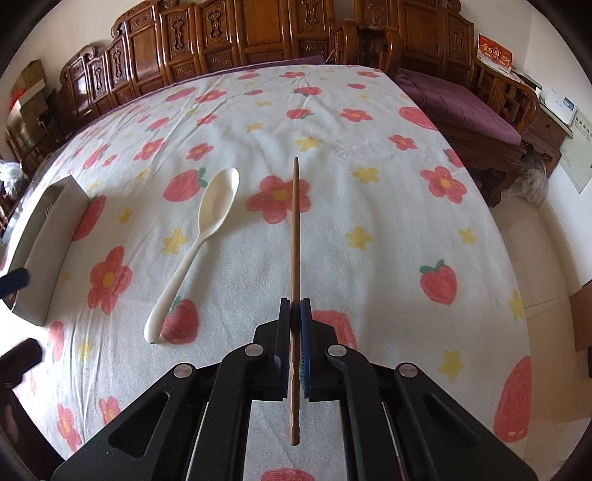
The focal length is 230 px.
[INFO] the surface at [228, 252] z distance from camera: 17 cm.
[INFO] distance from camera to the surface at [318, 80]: 36 cm.
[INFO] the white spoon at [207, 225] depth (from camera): 18 cm.
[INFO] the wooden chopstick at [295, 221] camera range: 15 cm.
